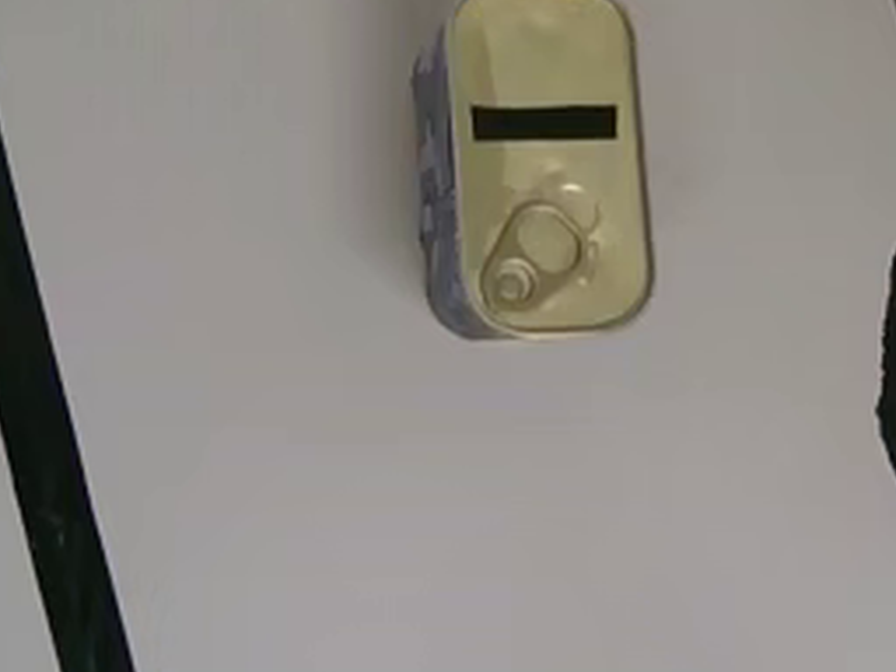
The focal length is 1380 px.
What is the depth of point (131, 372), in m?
0.376
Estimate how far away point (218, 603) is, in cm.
37.2
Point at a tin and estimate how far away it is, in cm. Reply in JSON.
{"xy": [554, 169], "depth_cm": 38.2}
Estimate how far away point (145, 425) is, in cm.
37.5
